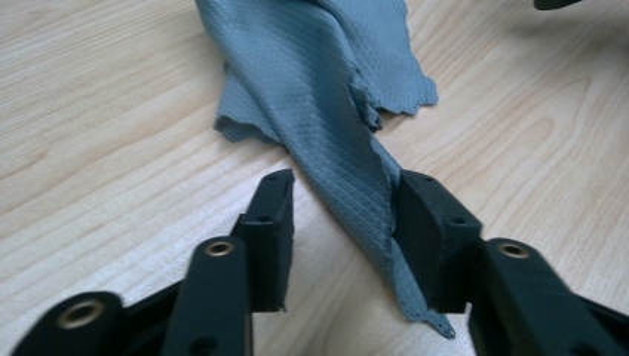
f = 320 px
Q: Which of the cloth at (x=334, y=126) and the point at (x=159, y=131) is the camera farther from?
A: the point at (x=159, y=131)
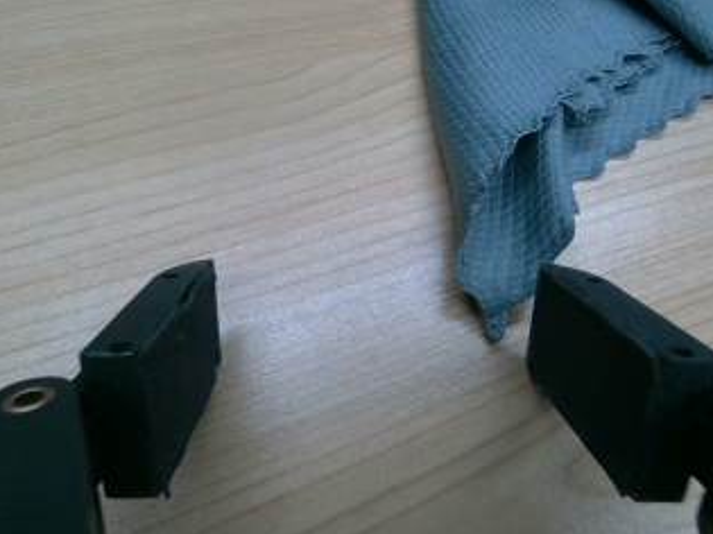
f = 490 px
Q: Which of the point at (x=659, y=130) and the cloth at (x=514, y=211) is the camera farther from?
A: the point at (x=659, y=130)
